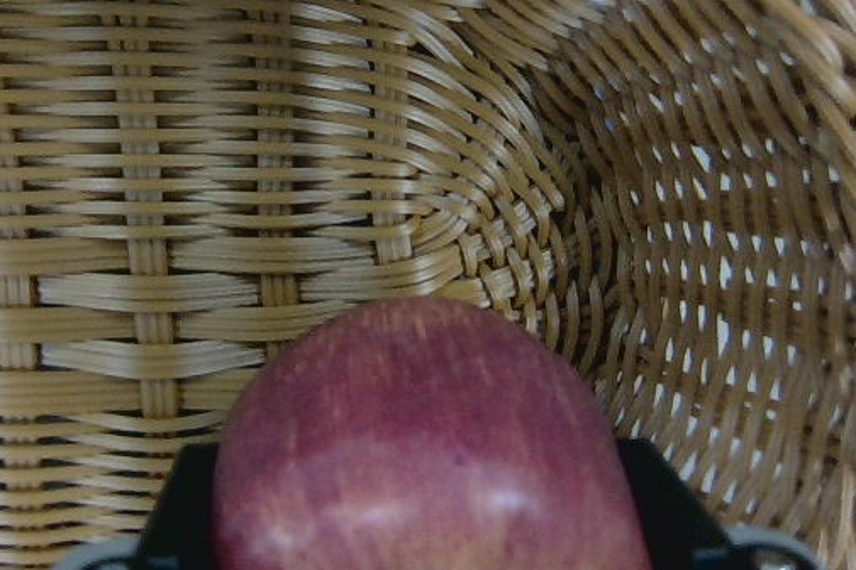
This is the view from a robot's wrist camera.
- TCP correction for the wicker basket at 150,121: 59 millimetres left and 70 millimetres up
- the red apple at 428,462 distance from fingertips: 46 millimetres
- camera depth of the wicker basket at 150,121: 182 millimetres
